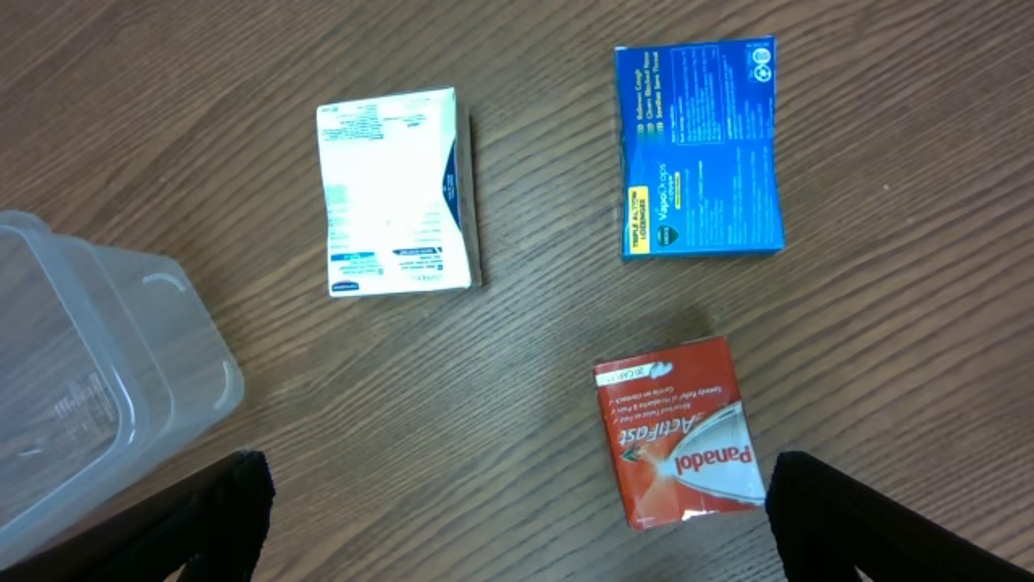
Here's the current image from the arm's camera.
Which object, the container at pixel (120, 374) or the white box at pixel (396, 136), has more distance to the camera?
white box
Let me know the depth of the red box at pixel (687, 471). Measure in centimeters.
26.7
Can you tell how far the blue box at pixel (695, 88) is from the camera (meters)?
0.273
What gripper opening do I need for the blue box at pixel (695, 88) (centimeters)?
7.5
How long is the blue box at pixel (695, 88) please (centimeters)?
11.2
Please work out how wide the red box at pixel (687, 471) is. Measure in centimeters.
6.9
